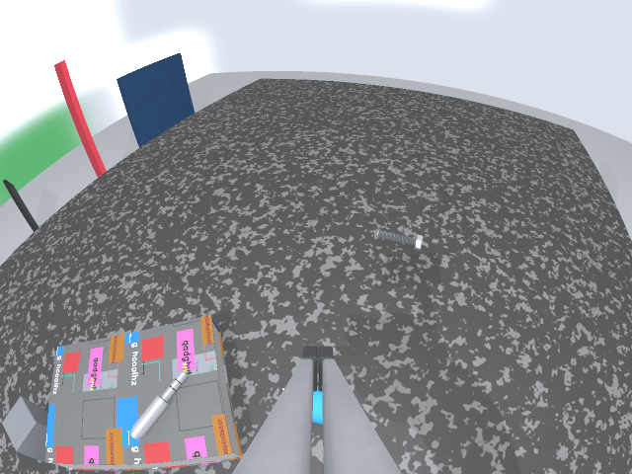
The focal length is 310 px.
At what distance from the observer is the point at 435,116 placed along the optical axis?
65.6 centimetres

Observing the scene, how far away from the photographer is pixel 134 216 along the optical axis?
1.458 ft

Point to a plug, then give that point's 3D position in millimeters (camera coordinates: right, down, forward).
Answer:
(156, 409), at (-123, 132, 194)

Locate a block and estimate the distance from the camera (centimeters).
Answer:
[28,429], 15.8 centimeters

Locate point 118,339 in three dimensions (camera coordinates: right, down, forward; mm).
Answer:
(-192, 99, 251)

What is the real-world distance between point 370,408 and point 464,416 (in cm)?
8.1

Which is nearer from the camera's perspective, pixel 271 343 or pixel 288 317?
pixel 271 343

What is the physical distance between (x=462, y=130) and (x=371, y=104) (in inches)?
9.38

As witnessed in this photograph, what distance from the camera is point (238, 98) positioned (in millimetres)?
837

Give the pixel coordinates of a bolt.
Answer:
(401, 239)

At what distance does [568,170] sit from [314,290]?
0.564 m

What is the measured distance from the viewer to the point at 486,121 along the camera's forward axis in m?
0.635

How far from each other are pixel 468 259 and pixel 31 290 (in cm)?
62.0

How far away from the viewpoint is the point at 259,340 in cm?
28.3

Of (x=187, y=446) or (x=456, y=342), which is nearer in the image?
(x=187, y=446)

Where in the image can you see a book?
(126, 386)

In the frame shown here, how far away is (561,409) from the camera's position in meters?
0.193

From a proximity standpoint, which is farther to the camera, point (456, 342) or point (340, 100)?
point (340, 100)

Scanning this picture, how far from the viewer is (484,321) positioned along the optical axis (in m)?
0.276

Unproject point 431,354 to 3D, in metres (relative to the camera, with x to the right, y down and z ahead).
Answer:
(0.105, 0.107, 0.259)

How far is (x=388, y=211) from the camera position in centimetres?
40.9
